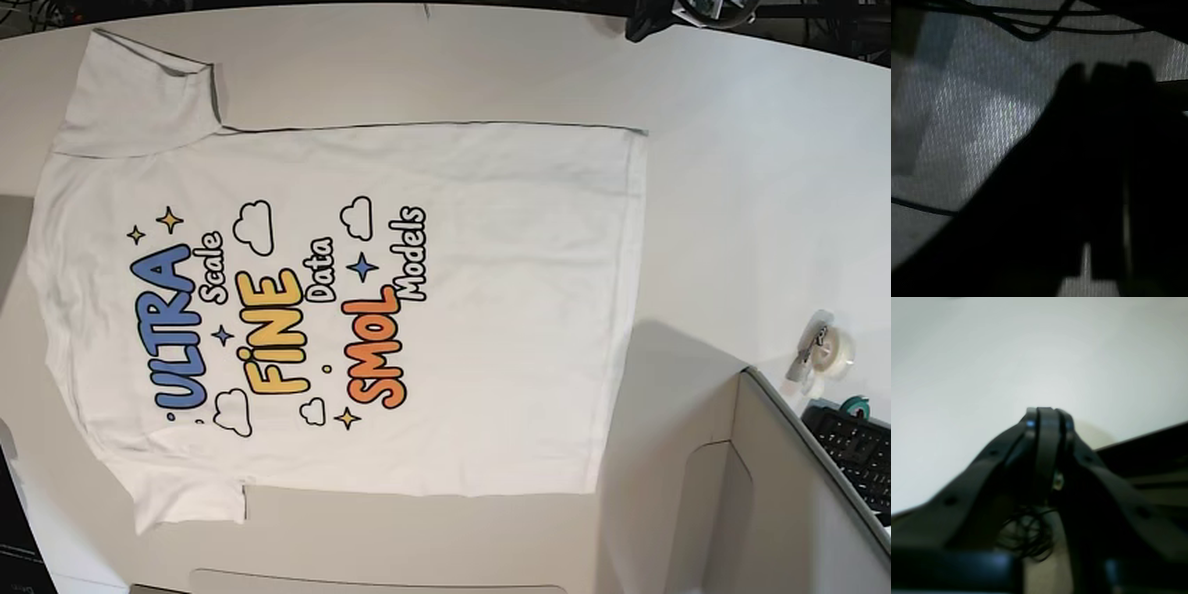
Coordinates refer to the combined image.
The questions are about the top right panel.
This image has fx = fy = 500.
Looking through the camera, pixel (1109,60) is about 58.1 centimeters away.
From the lens, pixel (1032,2) is about 55.5 centimeters away.
The depth at pixel (900,193) is 65.5 centimeters.
The image puts pixel (970,43) at a depth of 57.2 centimeters.
In this image, the depth of pixel (1124,20) is roughly 55.9 centimeters.
In camera coordinates, pixel (1108,58) has a depth of 58.0 centimeters.
The vector from pixel (900,193) to pixel (1032,2) has a length of 28.2 centimeters.
Going straight from pixel (1108,58) to pixel (1045,8) covers 9.0 centimeters.
